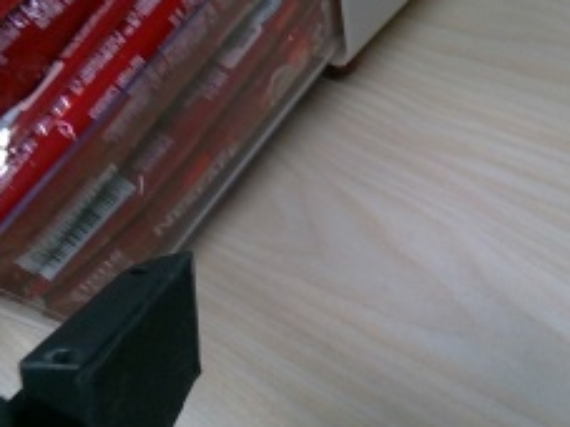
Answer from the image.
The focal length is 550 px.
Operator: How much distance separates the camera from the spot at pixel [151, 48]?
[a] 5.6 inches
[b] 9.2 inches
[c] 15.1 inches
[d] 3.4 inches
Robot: a
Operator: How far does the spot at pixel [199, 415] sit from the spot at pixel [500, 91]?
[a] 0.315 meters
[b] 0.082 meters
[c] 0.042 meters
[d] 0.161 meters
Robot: d
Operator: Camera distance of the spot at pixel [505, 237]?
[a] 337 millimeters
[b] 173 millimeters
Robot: b
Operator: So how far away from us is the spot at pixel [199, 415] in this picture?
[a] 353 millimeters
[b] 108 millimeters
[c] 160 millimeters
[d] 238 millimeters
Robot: c
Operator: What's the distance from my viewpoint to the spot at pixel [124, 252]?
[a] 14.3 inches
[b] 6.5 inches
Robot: b
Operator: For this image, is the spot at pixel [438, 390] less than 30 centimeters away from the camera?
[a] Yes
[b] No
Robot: a
